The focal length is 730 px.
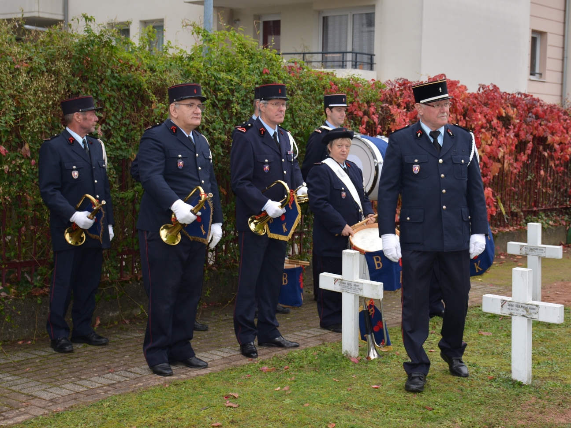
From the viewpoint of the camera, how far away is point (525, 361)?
503 cm

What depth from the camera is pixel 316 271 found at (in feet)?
25.0

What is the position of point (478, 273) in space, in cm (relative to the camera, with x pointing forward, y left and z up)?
(603, -160, -49)

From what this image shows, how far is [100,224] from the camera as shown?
20.2 feet

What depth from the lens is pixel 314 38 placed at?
18564 millimetres

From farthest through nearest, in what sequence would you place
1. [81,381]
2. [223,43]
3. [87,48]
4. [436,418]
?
[223,43] → [87,48] → [81,381] → [436,418]

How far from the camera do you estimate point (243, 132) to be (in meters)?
6.14

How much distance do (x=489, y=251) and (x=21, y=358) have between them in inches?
154

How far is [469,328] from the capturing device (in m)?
6.90

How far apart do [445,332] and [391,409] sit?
93 centimetres

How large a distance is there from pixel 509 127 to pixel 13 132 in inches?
337

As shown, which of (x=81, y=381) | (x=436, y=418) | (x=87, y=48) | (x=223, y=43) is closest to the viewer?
(x=436, y=418)

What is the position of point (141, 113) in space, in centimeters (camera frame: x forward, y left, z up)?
(698, 139, 97)

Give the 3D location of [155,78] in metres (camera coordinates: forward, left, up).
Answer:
(6.98, 1.25, 1.30)

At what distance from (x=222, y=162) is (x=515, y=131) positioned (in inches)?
252

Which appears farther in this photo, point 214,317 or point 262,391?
point 214,317

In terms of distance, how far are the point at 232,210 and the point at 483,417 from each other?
405cm

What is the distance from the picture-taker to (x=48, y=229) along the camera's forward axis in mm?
6476

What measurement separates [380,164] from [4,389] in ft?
14.6

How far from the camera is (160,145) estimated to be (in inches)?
213

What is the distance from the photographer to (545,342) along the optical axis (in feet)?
20.8

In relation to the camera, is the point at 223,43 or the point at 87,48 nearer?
the point at 87,48

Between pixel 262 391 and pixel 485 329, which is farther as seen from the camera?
pixel 485 329
